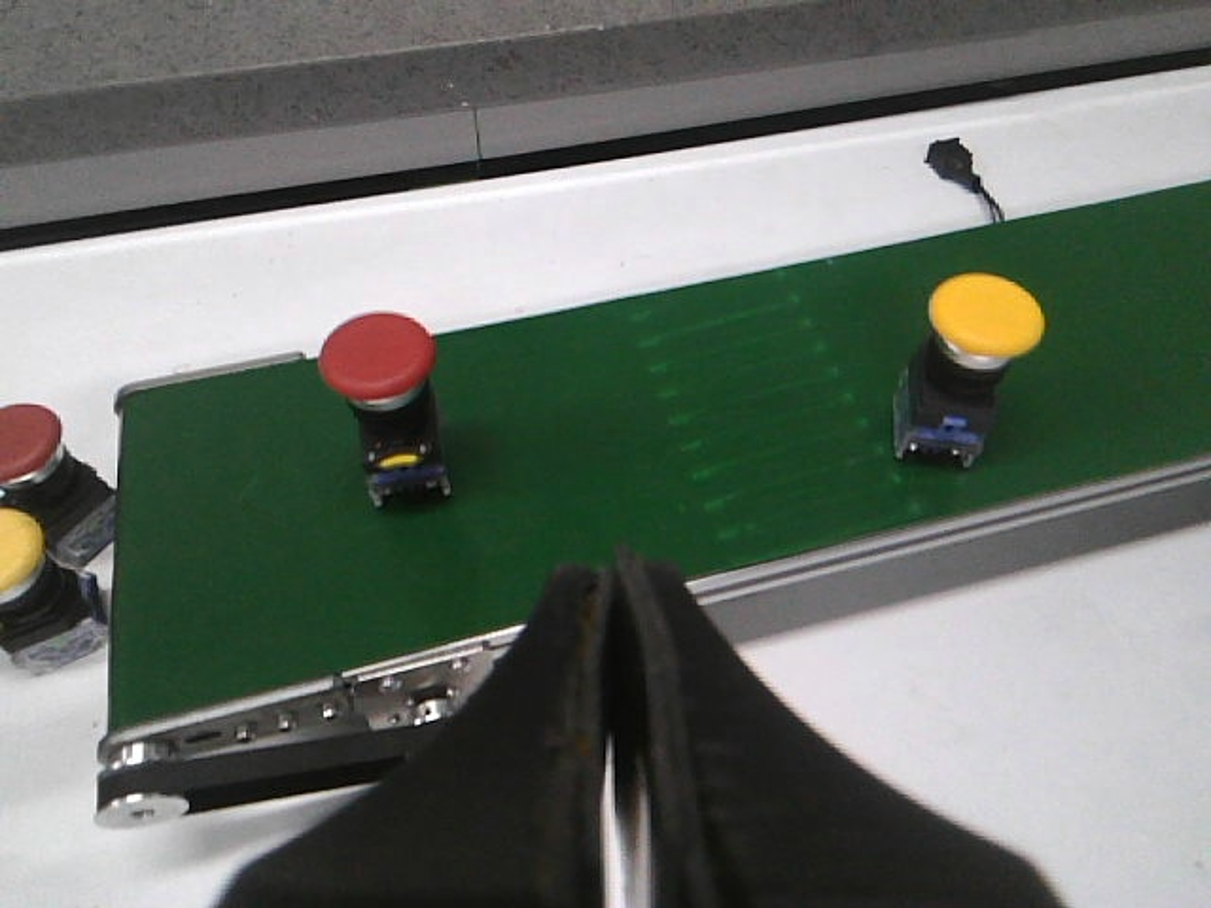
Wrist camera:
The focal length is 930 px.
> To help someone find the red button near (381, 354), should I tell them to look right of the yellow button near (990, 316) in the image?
No.
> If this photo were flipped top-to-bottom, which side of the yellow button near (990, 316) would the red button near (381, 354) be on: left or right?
Left.
